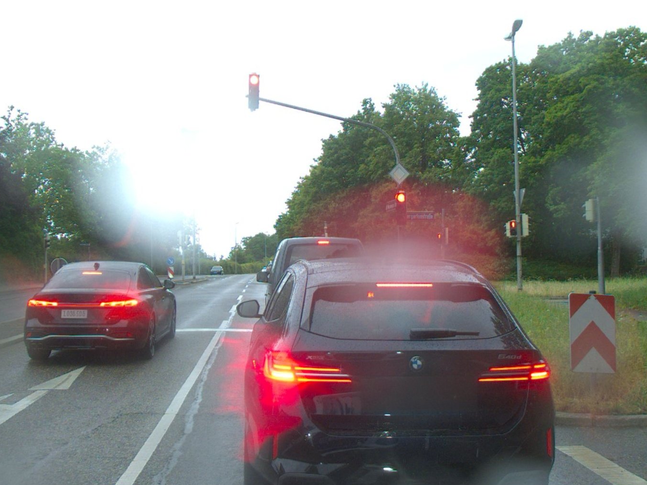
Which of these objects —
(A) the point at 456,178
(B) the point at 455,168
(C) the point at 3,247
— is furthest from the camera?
(A) the point at 456,178

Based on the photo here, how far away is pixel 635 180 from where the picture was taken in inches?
765

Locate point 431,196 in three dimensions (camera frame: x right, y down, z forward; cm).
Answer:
(816, -328, 5859)

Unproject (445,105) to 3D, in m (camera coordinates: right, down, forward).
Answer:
(9.52, -10.19, 60.62)

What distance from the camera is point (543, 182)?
52529 mm

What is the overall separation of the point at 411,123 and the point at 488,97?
39.8 feet

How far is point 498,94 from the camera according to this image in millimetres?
50460

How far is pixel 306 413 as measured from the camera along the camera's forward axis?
4.10 m

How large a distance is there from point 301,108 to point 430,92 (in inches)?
1676

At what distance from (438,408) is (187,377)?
644 centimetres

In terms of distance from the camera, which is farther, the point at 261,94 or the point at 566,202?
the point at 566,202

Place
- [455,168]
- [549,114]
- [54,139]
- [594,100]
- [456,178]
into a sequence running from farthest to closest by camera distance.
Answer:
1. [54,139]
2. [456,178]
3. [455,168]
4. [594,100]
5. [549,114]

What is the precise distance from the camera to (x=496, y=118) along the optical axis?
166 ft

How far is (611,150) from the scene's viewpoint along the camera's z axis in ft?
65.2

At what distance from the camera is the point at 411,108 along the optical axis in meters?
61.4

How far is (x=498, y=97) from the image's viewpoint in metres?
50.4

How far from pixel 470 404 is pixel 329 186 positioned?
6285 centimetres

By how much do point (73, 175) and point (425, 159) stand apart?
31.1m

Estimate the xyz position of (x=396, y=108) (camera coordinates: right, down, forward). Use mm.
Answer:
(5771, -10082, 61403)

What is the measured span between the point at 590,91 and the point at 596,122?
1719 mm

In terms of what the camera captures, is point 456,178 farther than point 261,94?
Yes

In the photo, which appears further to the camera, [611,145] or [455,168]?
[455,168]

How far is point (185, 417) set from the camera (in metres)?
7.42
